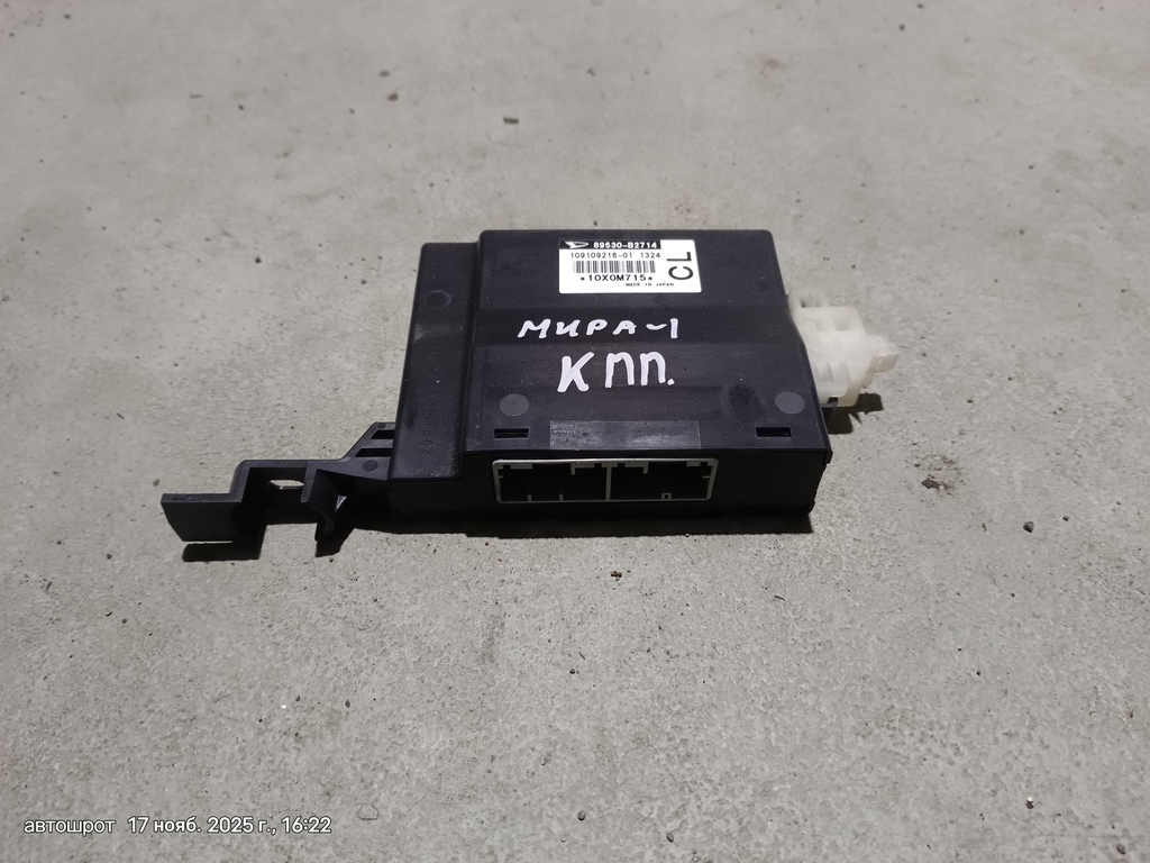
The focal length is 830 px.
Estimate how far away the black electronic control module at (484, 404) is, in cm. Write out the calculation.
Endpoints: (160, 500), (830, 461)
Physical size ≈ 24.2 cm
Size in the image = sqrt((830 - 160)^2 + (500 - 461)^2) = 671 px
Depth = focal length * physical size / size in the image = 830 * 24.2 / 671 = 29.9 cm
